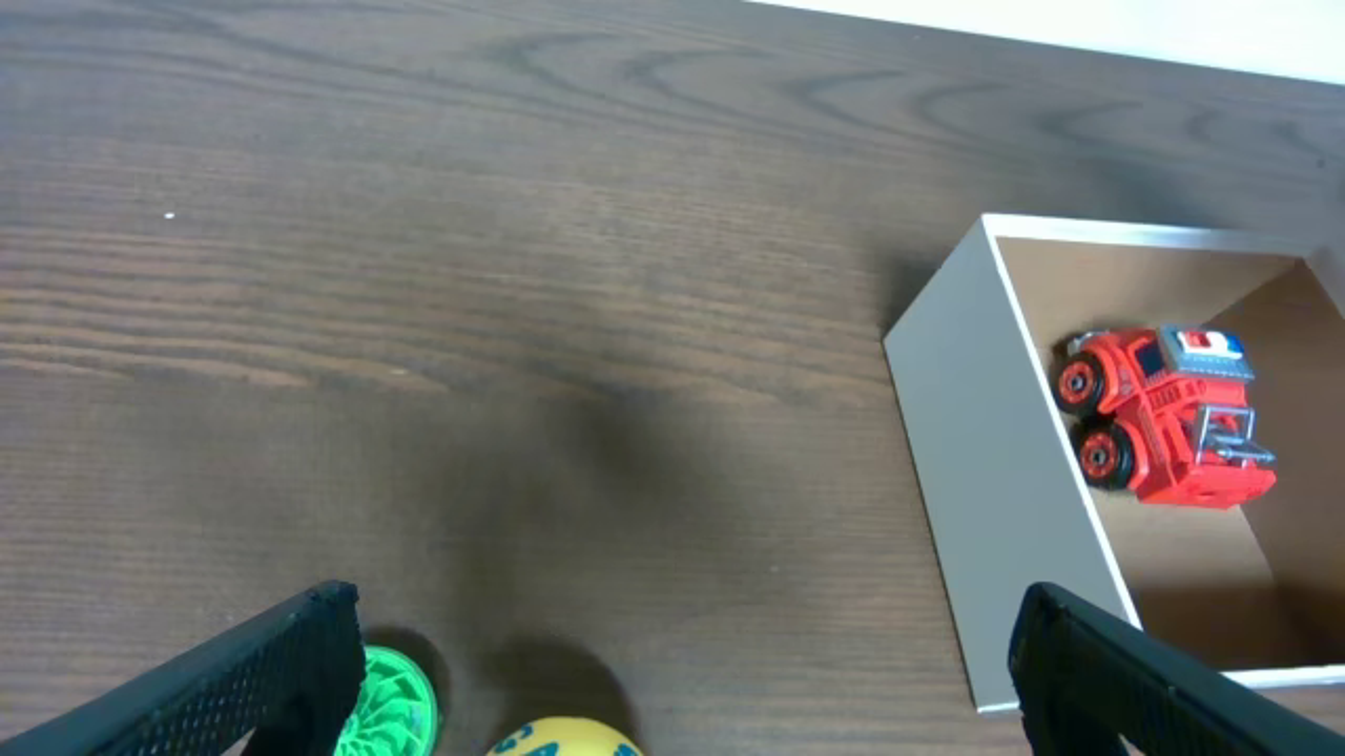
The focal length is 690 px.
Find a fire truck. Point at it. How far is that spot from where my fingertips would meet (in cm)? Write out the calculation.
Where the fingertips would meet: pixel (671, 621), depth ≈ 9.5 cm
Fire truck: pixel (1150, 381), depth ≈ 32.2 cm
Ahead = object depth - fingertip depth = 32.2 - 9.5 = 22.7 cm
Right of the fingertips ≈ 22.6 cm
Down from the fingertips ≈ -3.3 cm
Straight-line distance = √(ahead² + right² + down²) = √(22.7² + 22.6² + (-3.3)²) = 32.2 cm
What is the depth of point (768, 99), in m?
0.459
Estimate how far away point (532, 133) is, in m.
0.407
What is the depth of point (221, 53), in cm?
39.8
